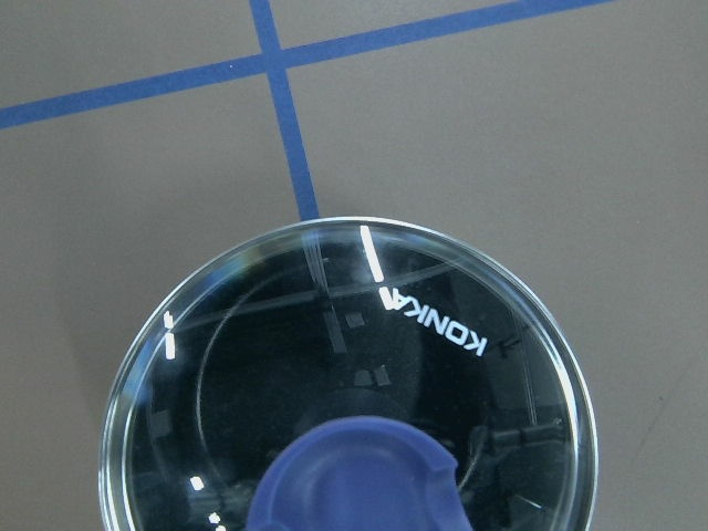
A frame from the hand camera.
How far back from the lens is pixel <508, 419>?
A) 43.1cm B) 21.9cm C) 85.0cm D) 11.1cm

B) 21.9cm

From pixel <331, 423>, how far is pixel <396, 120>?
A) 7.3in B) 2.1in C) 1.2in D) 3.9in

A) 7.3in

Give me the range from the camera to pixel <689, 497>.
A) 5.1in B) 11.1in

B) 11.1in

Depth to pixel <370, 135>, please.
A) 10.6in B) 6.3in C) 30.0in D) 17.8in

A) 10.6in

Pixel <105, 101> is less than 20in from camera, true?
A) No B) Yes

B) Yes

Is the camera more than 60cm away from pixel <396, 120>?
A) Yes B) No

B) No

